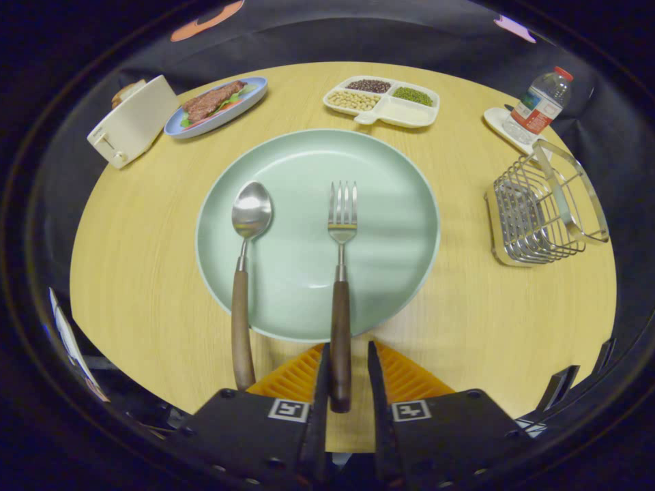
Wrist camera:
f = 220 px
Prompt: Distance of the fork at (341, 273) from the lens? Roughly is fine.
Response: 16 cm.

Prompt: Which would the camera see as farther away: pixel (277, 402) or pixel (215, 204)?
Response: Pixel (215, 204).

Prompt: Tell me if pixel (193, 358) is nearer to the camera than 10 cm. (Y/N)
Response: N.

